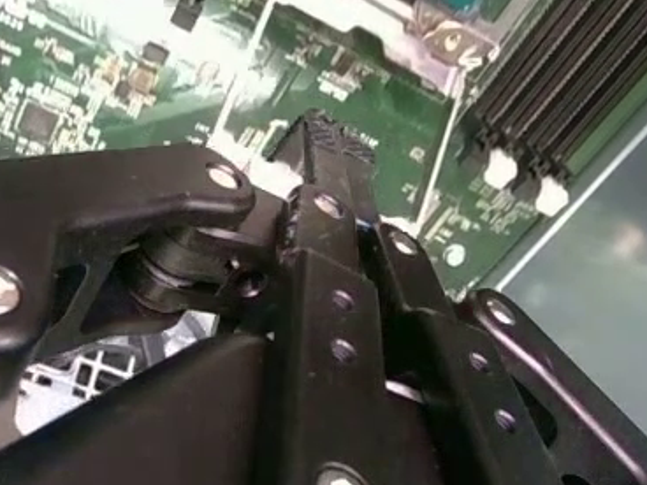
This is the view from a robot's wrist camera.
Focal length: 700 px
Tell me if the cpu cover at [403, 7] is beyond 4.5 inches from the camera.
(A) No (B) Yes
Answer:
(B)
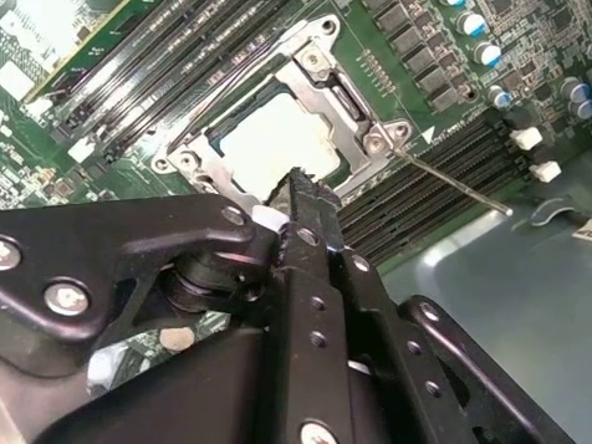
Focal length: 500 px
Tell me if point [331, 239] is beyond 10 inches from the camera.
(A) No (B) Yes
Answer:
(A)
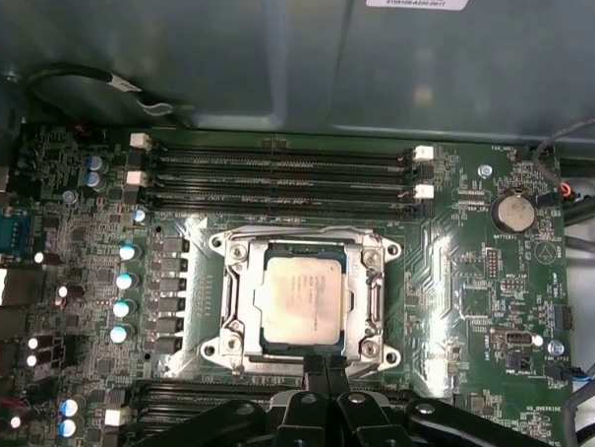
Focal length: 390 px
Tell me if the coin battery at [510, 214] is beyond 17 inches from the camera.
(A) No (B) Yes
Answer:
(A)
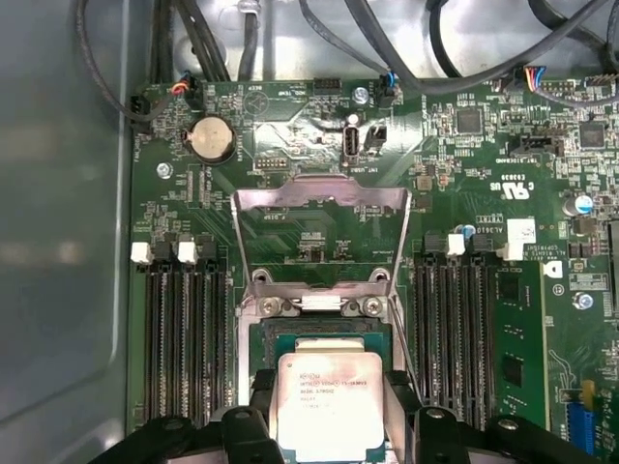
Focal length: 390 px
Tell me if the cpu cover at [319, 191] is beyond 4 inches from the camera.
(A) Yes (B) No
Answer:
(A)
